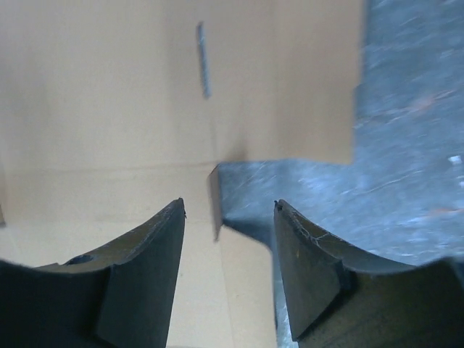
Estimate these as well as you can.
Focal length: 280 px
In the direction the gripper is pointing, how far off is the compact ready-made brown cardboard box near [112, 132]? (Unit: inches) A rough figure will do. 5 inches
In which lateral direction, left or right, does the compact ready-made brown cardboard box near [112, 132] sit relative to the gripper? Left
